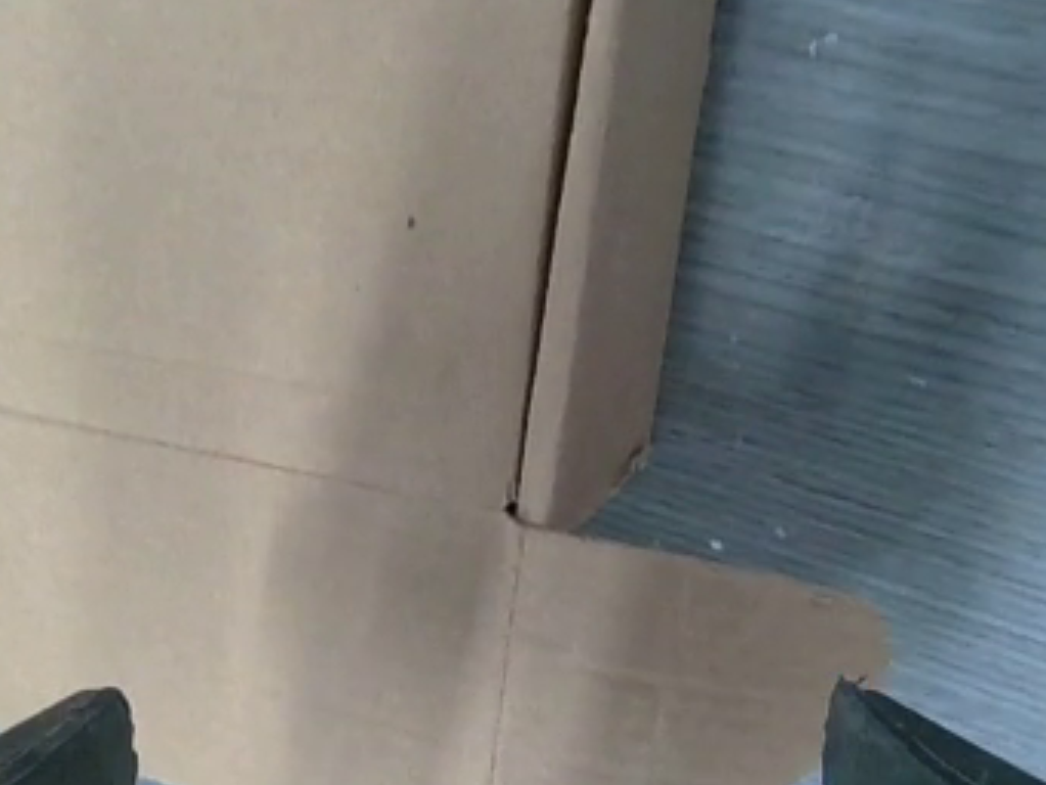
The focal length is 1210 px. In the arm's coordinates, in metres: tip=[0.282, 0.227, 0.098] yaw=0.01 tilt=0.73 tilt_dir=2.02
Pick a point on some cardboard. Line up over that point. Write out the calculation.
Cardboard: pixel (102, 243)
Spot straight below the gripper: (522, 657)
Gap right in the picture ~ -0.062 m
Gap up in the picture ~ 0.057 m
Picture right, in the arm's axes = (cos(yaw), sin(yaw)) = (cos(0.01), sin(0.01)) = (1.000, 0.010)
Picture up, in the arm's axes = (-sin(yaw), cos(yaw)) = (-0.010, 1.000)
Move = gap right * picture right + gap up * picture up = -0.062 * (1.000, 0.010) + 0.057 * (-0.010, 1.000) = (-0.063, 0.056) m
New position = tip + move = (0.282, 0.227) + (-0.063, 0.056) = (0.219, 0.283) m
Distance to move = sqrt((-0.063)**2 + 0.056**2) = 0.084 m
Already lined up (within 0.02 m)? 0.084 >= 0.02, so no
